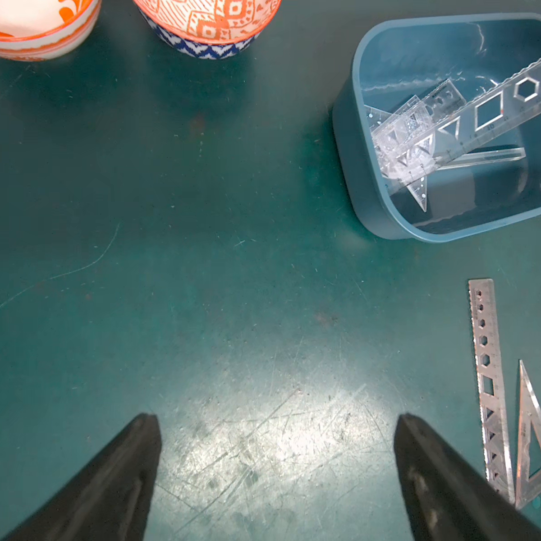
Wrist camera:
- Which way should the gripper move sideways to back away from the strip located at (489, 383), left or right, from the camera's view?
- left
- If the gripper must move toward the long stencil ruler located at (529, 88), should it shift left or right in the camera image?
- right
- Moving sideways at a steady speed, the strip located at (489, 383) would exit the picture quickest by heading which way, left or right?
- right
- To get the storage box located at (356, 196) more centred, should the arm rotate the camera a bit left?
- no
